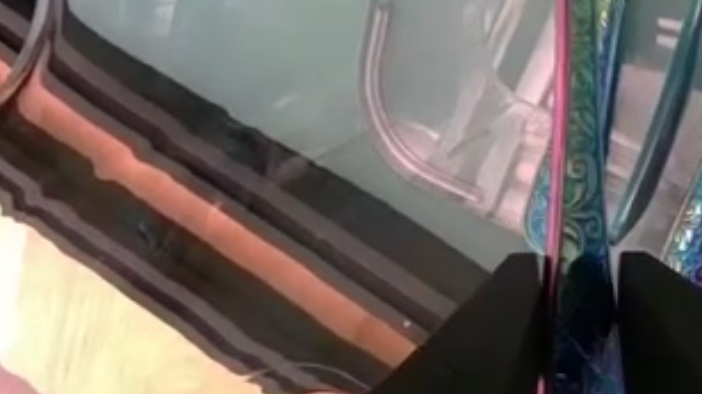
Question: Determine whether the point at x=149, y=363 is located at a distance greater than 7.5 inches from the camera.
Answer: yes

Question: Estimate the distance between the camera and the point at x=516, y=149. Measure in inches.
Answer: 7.1

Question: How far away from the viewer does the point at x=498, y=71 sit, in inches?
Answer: 6.9

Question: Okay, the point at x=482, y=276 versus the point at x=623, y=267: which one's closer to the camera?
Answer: point at x=623, y=267

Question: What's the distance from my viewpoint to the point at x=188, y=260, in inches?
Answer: 9.6

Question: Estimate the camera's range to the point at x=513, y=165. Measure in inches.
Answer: 7.2

